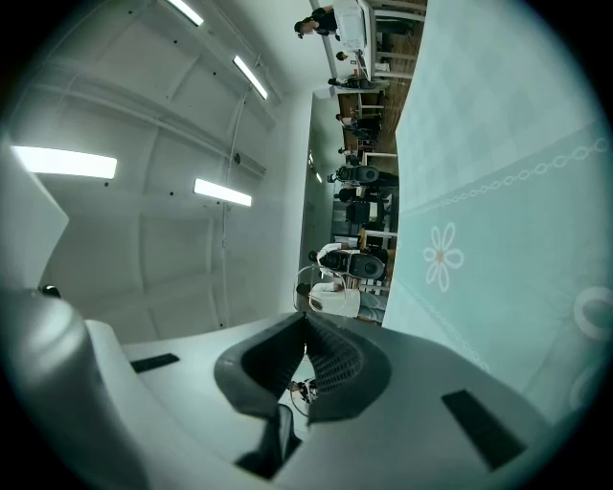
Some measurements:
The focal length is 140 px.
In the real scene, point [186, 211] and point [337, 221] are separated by 526 centimeters, point to point.
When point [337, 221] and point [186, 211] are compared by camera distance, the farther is point [337, 221].
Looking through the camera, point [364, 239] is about 211 centimeters away.
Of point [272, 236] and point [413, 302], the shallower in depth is point [413, 302].
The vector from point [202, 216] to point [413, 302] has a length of 329 centimeters.
